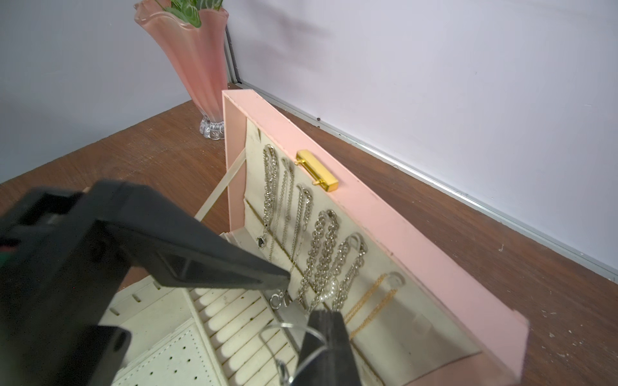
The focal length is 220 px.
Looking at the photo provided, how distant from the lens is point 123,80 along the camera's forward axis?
20.00 inches

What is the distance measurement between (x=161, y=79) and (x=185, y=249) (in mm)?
659

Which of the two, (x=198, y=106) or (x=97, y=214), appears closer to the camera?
(x=97, y=214)

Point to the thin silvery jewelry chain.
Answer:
[287,325]

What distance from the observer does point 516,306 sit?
335 mm

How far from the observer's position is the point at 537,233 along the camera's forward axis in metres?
0.414

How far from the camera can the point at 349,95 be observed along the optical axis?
0.517 metres

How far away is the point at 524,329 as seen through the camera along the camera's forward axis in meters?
0.087

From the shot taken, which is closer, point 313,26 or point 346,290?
point 346,290

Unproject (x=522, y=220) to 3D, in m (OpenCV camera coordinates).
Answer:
(0.402, 0.049, 0.422)

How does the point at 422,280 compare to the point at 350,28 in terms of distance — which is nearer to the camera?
the point at 422,280

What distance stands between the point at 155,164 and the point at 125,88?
21.8 centimetres

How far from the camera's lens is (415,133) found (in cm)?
46.4

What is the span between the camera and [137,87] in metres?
0.532

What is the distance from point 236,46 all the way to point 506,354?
0.825m

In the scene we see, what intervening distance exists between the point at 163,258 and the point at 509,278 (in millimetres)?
484

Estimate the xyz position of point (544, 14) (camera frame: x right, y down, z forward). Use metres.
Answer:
(0.294, -0.217, 0.278)

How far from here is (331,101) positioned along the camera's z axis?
0.557m
